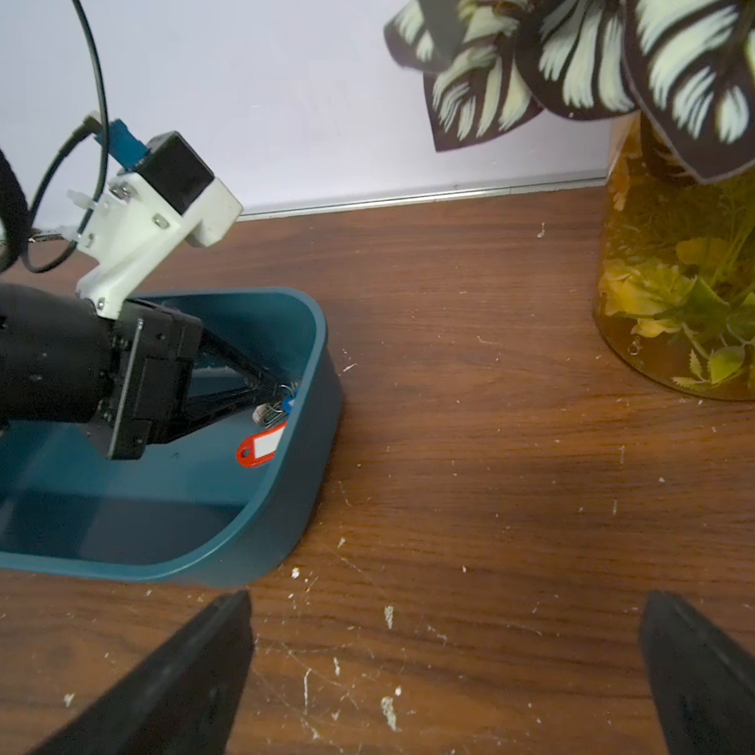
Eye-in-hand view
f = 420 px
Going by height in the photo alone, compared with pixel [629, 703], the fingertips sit higher.
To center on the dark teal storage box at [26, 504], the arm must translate left.
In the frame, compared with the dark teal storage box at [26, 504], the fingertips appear lower.
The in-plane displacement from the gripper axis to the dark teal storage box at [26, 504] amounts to 27.7 cm left and 11.3 cm down.
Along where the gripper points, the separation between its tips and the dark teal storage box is 15.8 cm.
